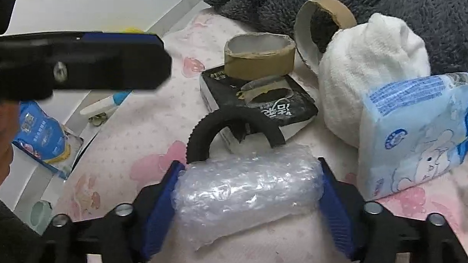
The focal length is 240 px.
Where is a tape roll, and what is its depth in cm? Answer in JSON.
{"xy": [253, 56], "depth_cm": 14.4}
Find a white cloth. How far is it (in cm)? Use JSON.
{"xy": [375, 53], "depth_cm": 9.4}
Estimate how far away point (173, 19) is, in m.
1.400
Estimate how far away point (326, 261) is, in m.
0.085
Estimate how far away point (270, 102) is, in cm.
13.4
